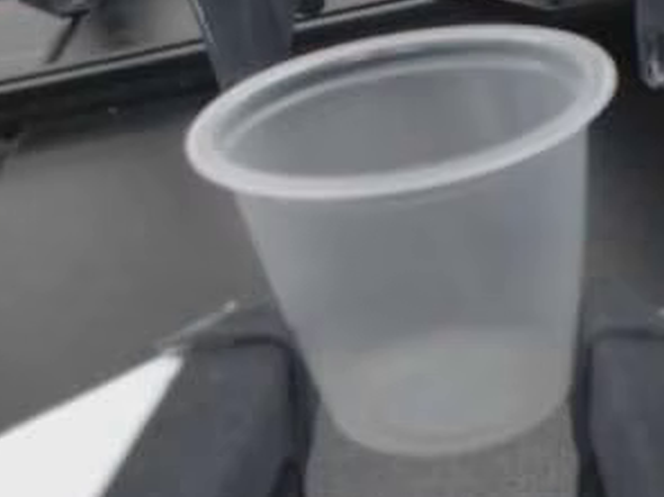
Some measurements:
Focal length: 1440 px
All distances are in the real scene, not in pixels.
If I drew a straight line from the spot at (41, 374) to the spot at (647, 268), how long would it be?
around 8.8 inches

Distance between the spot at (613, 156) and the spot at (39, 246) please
around 9.7 inches

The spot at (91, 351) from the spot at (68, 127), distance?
around 8.4 inches

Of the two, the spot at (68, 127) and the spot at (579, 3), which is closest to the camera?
the spot at (579, 3)

